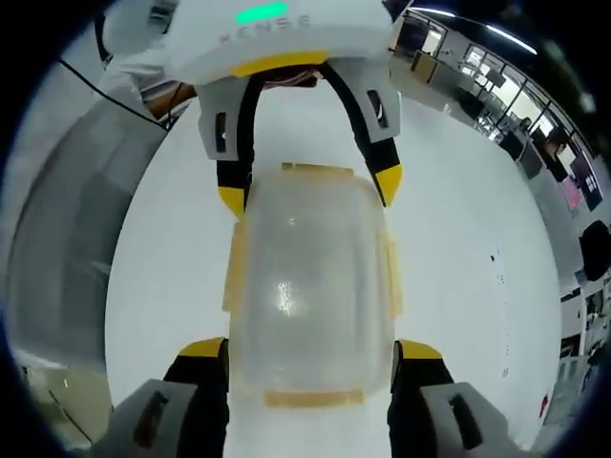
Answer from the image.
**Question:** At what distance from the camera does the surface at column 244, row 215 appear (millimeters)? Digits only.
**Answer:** 167

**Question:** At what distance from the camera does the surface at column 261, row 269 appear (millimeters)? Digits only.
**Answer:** 157

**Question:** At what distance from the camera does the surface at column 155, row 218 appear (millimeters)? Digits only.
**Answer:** 206

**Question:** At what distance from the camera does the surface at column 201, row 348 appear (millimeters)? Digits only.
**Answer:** 83

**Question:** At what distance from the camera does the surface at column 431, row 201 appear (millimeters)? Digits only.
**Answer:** 253

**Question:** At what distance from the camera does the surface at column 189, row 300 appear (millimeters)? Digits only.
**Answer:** 175

